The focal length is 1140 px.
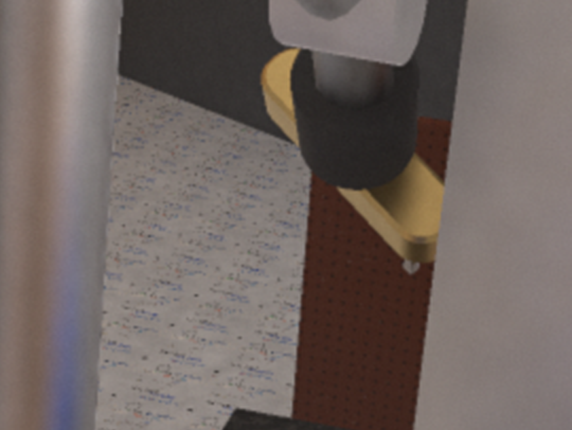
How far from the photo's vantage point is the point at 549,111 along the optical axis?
42.9 centimetres

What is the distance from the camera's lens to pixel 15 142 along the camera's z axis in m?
0.356

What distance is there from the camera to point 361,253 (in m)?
1.023

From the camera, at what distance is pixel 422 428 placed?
0.611 metres

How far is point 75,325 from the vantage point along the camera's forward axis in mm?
380
